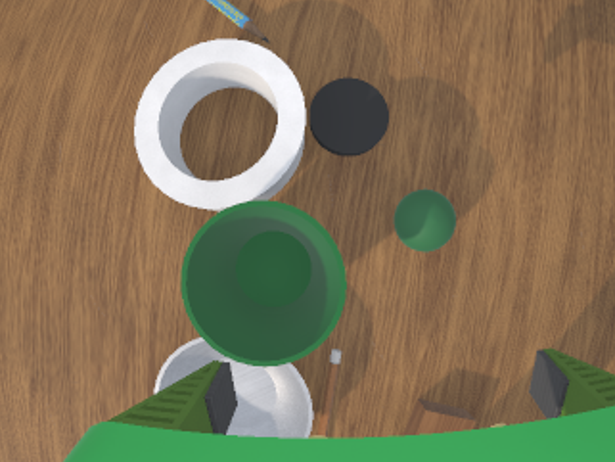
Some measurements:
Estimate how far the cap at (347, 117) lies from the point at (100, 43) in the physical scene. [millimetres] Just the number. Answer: 217
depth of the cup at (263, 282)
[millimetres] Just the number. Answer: 281
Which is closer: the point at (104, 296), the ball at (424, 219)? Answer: ball at (424, 219)
